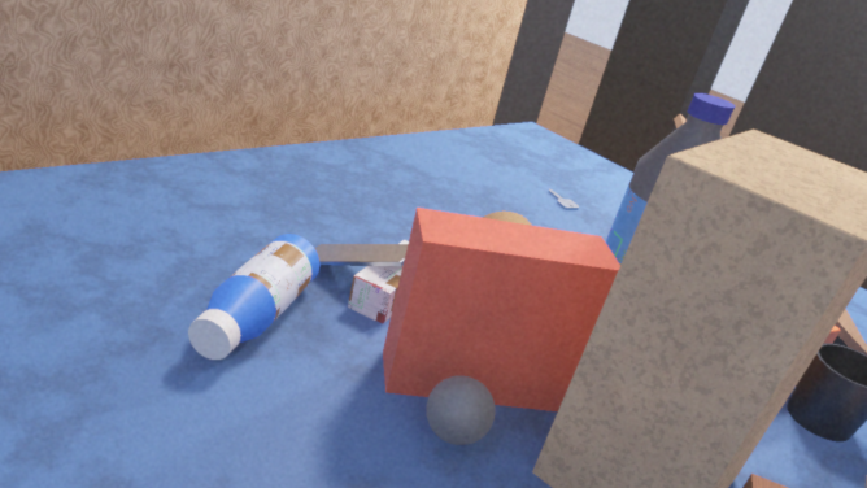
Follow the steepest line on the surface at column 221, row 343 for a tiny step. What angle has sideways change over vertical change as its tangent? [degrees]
about 0 degrees
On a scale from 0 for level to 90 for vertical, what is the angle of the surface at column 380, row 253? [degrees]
about 24 degrees
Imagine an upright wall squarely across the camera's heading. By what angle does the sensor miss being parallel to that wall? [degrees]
about 27 degrees
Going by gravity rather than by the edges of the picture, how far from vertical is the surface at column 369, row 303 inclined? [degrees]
about 0 degrees
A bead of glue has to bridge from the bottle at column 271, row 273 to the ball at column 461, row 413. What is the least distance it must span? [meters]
about 0.121 metres
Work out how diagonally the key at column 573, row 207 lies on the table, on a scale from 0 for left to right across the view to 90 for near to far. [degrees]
about 64 degrees
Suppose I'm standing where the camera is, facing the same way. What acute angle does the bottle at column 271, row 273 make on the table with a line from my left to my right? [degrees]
about 74 degrees
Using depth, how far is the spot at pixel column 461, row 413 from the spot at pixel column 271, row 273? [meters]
about 0.168 metres
